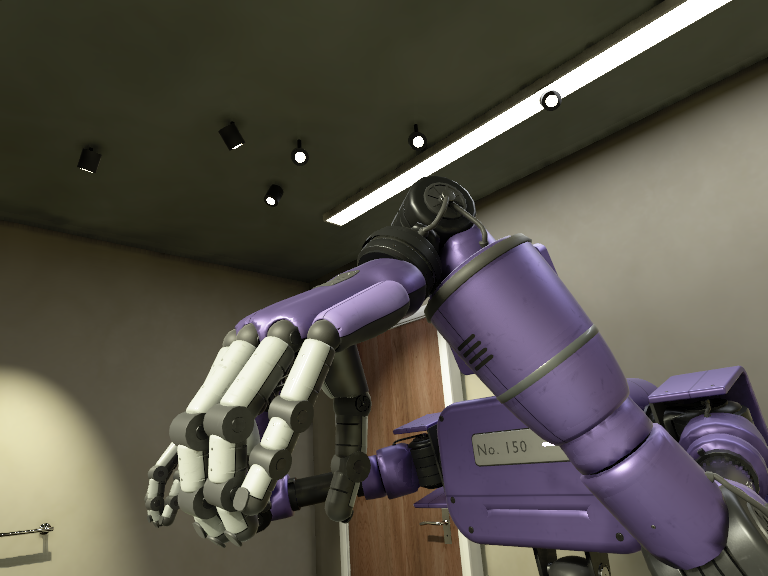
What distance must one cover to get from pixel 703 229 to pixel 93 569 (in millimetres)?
2965

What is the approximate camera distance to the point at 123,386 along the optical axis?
2734 millimetres

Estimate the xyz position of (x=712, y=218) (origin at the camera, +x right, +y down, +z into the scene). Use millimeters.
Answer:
(1181, -250, 1892)

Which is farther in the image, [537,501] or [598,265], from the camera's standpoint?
[598,265]

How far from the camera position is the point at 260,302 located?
135.45 inches

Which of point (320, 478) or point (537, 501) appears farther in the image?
point (320, 478)

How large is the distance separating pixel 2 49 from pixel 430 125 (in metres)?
1.423

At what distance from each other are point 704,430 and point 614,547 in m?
0.302

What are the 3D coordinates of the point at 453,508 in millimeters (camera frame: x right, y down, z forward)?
(166, 527, 1258)

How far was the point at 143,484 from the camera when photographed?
105.11 inches

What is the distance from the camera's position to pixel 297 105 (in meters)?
1.915

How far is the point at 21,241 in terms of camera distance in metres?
2.602

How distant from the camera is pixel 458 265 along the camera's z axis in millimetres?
558

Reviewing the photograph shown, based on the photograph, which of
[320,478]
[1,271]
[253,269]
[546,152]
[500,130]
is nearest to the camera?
[320,478]

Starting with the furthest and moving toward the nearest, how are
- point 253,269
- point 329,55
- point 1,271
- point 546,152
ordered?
point 253,269
point 1,271
point 546,152
point 329,55

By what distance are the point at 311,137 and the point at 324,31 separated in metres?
0.549

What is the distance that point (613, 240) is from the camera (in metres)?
2.150

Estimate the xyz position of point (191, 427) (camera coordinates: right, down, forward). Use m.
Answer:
(-0.141, 0.102, 0.386)

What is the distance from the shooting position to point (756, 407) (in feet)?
3.266

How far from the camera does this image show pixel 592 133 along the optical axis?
7.281 ft

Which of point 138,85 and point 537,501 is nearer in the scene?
point 537,501

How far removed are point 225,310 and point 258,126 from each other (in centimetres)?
153.4

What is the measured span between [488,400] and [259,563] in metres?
2.355
